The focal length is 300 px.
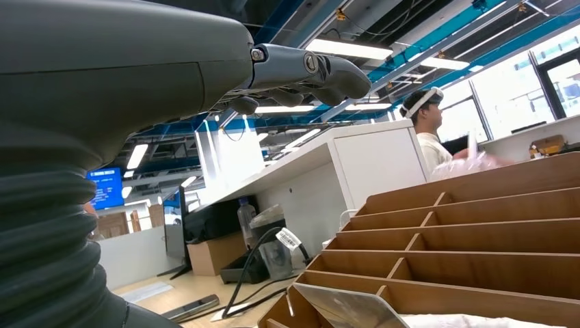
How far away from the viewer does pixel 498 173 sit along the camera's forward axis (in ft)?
0.675

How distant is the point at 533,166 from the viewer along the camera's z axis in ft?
0.622

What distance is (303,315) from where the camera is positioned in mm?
249
